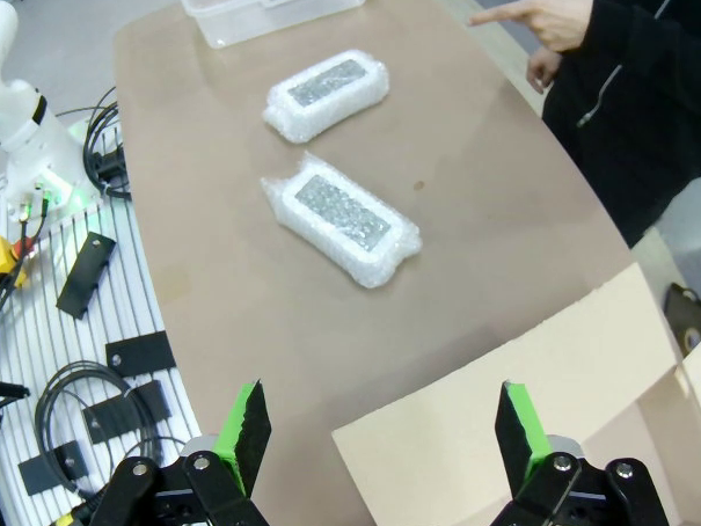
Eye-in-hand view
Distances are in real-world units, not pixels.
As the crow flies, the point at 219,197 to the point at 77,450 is 46.8 cm.
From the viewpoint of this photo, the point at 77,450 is 52.3 cm away.
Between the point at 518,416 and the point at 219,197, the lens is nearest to the point at 518,416.
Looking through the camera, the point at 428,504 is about 29.5 cm away.
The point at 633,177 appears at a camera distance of 57.5 cm.
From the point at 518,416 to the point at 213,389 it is 39.5 cm.
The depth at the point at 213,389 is 43.5 cm.
